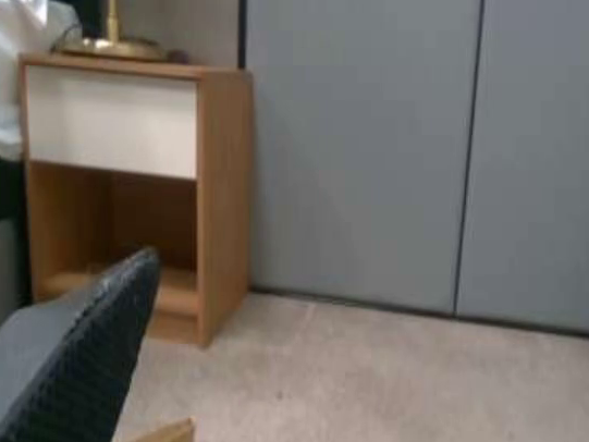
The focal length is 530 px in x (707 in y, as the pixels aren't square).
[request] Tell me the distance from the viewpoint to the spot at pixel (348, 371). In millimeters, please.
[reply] 1070
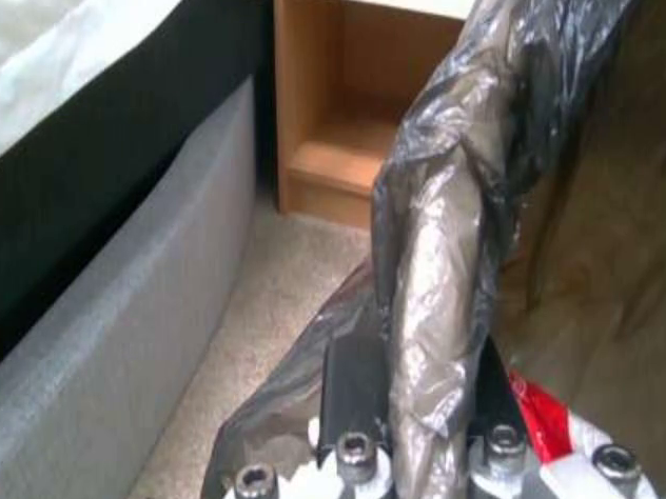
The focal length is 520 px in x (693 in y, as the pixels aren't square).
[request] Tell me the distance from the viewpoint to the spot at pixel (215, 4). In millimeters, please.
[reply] 635
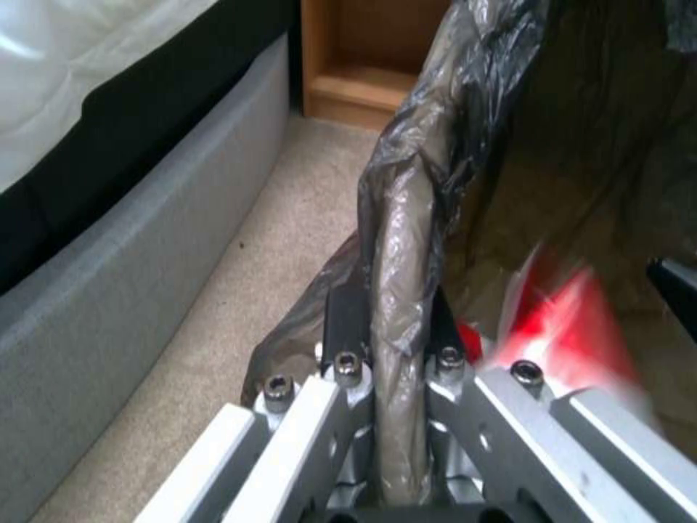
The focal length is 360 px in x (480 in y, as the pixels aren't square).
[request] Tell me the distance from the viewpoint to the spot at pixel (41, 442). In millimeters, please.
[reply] 415
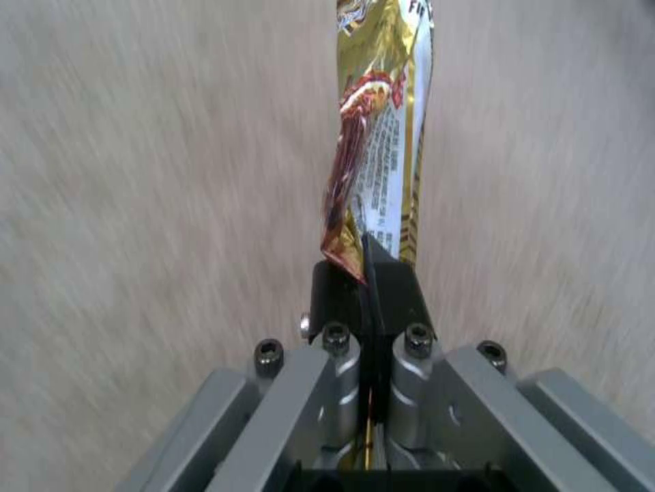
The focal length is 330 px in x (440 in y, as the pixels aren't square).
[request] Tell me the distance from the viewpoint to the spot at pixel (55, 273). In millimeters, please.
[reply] 142
